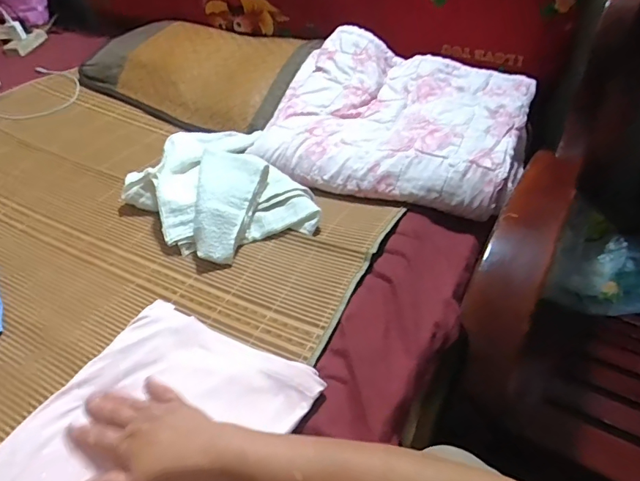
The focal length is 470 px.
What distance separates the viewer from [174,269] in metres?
0.69

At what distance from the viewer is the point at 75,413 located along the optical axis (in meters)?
0.51

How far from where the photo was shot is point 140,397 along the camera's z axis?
525 millimetres

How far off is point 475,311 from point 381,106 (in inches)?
19.16

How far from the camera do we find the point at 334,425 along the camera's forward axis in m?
0.50

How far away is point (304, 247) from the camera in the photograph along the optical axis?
69.3 cm

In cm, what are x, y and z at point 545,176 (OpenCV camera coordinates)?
(31.5, -8.9, 66.1)

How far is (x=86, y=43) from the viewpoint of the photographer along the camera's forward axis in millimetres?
1389

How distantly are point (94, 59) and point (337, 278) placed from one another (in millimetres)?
939

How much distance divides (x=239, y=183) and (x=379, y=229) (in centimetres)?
22.5

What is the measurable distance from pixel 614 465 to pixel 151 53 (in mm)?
1178

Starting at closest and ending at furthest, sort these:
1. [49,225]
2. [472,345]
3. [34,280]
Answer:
1. [472,345]
2. [34,280]
3. [49,225]

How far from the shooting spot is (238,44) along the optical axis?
43.09 inches

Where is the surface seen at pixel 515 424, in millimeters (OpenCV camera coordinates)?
(261, 246, 635)

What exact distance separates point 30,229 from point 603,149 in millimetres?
1032

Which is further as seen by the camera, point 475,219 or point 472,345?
point 475,219

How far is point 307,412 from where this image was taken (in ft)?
1.64

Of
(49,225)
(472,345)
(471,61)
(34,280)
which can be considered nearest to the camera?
(472,345)

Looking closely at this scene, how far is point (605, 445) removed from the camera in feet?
1.95

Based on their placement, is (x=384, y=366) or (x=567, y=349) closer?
(x=384, y=366)

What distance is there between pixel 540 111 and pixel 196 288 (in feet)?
2.55

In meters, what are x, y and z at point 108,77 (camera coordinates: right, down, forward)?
(-0.500, -0.386, 1.124)

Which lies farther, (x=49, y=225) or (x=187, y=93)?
(x=187, y=93)
